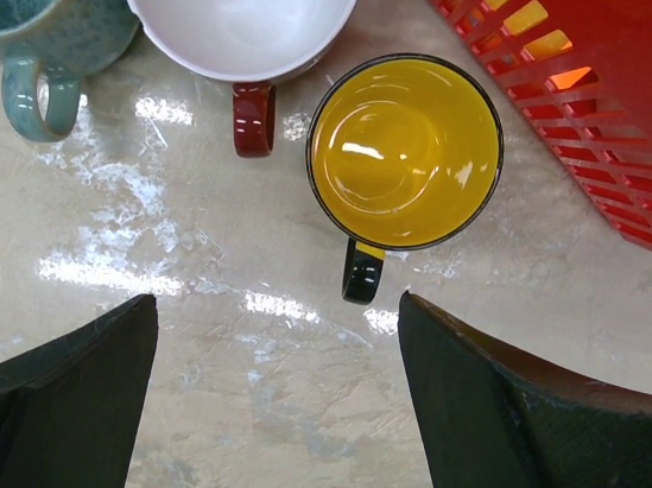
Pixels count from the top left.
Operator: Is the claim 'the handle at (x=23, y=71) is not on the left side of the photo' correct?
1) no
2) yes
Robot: 1
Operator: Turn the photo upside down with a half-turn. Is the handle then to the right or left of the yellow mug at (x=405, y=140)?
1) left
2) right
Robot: 2
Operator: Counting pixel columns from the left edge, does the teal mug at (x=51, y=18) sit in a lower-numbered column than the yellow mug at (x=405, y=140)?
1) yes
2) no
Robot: 1
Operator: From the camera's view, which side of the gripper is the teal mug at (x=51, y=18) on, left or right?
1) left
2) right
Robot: 1
